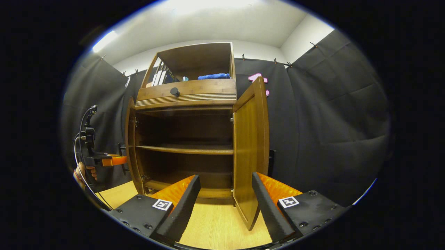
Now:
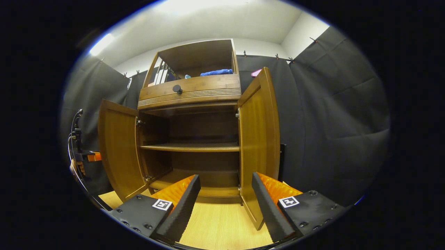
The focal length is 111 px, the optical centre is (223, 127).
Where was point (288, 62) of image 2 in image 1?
[285, 67]
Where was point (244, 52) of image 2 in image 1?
[242, 56]
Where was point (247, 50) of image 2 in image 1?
[245, 53]
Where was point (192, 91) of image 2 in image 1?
[189, 94]
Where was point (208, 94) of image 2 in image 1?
[204, 98]
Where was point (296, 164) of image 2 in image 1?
[289, 168]
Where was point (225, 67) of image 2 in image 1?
[223, 69]
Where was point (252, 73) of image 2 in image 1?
[249, 77]
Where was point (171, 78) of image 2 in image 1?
[169, 80]
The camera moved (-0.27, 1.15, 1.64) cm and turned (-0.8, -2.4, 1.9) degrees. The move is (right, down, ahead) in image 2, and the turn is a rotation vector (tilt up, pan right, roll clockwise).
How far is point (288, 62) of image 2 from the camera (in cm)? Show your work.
In image 1: (285, 67)
Lens distortion: too large to triangulate
Estimated depth: about 99.7 cm
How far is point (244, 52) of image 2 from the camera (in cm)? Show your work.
In image 1: (242, 56)
Lens distortion: too large to triangulate
Estimated depth: about 104.6 cm
